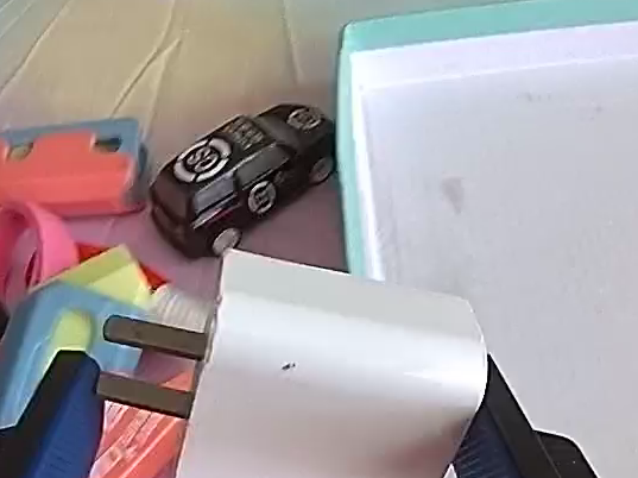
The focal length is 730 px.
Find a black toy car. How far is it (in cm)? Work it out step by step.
Pixel: (222, 184)
Endpoints: (213, 131), (271, 212)
Size in the image = √((271 - 213)² + (212 - 131)²) = 100 px
Physical size ≈ 3.4 cm
Distance from the camera = focal length × physical size / size in the image = 730 × 3.4 / 100 = 24.8 cm
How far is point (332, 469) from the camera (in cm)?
10.5
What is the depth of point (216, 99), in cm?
30.2
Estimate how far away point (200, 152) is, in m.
0.246
